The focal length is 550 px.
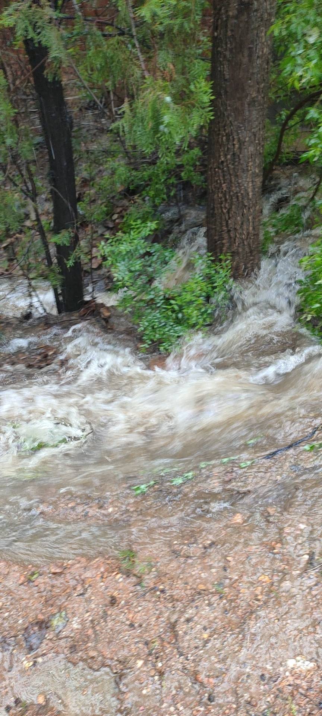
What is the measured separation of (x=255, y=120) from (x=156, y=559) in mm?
4502

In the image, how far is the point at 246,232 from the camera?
6.05m

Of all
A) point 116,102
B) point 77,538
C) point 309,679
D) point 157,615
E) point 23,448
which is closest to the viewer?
point 309,679

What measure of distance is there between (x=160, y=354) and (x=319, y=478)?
3.03 m

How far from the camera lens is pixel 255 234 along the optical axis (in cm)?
613

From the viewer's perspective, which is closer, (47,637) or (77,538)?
(47,637)

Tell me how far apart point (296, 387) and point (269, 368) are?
0.68 m

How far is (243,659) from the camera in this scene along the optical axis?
231 centimetres

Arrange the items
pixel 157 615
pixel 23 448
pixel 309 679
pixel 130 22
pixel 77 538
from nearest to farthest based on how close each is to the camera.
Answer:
pixel 309 679 < pixel 157 615 < pixel 77 538 < pixel 23 448 < pixel 130 22

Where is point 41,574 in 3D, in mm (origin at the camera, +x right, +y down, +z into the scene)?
(-651, 1184, 3018)

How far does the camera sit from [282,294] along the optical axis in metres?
6.27

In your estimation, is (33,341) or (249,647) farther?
(33,341)

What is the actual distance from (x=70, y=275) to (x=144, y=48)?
264 cm

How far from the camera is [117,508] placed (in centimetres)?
343

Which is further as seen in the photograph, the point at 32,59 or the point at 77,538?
the point at 32,59

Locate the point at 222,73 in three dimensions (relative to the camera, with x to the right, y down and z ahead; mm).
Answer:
(606, -2798, 5430)

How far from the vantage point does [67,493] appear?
370 centimetres

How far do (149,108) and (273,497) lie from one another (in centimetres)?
378

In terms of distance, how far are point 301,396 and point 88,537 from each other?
2.02 meters

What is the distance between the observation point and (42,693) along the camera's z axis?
7.84 feet

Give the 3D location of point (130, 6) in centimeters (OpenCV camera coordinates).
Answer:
(-30, -345, 542)

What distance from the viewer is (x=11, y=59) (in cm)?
630

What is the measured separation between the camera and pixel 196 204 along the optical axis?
8.02m
